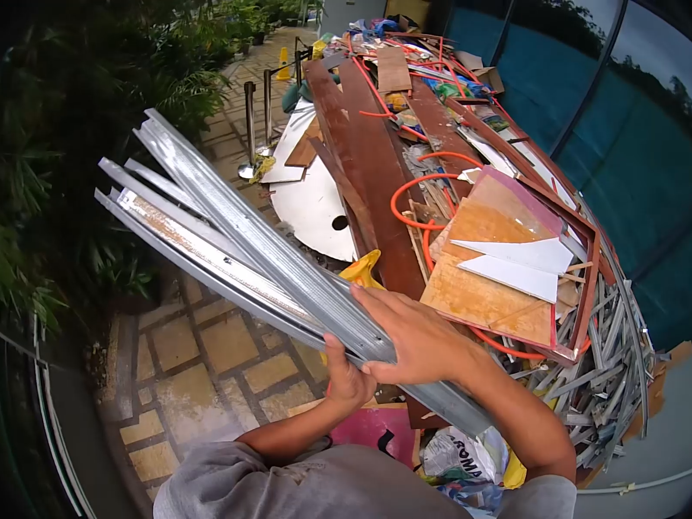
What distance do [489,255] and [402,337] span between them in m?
0.761

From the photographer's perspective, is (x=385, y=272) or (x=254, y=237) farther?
(x=385, y=272)

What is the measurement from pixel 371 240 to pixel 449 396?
1.040 meters

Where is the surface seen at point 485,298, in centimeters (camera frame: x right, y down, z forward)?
(48.9, 13.7, 83.7)

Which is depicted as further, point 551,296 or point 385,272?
point 385,272

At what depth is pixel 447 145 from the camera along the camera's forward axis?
4.345ft

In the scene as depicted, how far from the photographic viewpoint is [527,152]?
1.681 metres

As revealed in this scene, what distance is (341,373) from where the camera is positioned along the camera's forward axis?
333 millimetres

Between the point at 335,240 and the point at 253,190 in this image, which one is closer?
the point at 335,240

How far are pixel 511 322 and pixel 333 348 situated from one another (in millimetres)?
713

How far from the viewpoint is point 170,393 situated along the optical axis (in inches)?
44.86

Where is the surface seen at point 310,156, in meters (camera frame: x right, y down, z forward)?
(-0.314, -0.902, 2.199)

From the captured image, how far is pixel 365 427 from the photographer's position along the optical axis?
1.189 meters

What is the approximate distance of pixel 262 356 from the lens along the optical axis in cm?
137.6

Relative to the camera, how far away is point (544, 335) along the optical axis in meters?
0.692

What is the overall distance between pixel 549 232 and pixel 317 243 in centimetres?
139.5

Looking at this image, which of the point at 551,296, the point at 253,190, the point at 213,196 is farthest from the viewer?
the point at 253,190

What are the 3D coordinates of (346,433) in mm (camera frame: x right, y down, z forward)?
(-7, 890, 1160)

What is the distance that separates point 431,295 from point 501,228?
411 millimetres

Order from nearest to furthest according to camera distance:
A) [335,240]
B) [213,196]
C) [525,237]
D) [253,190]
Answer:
1. [213,196]
2. [525,237]
3. [335,240]
4. [253,190]

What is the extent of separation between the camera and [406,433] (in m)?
1.136

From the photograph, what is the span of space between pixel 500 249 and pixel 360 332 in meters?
0.798

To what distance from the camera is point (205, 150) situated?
2470 mm
